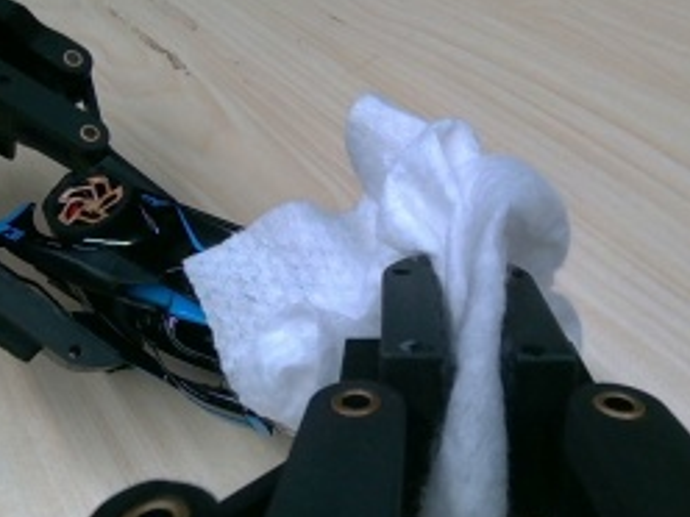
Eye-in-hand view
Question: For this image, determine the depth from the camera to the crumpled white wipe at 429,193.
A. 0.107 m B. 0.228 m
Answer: A

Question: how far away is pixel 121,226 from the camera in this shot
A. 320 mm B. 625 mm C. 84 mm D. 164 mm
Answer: D

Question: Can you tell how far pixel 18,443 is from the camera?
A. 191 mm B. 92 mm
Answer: A

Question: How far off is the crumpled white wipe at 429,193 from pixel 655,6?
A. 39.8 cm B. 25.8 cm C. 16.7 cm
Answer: B

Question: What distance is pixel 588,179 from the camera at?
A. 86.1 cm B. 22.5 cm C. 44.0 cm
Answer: B

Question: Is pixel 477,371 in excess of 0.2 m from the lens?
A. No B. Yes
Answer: A

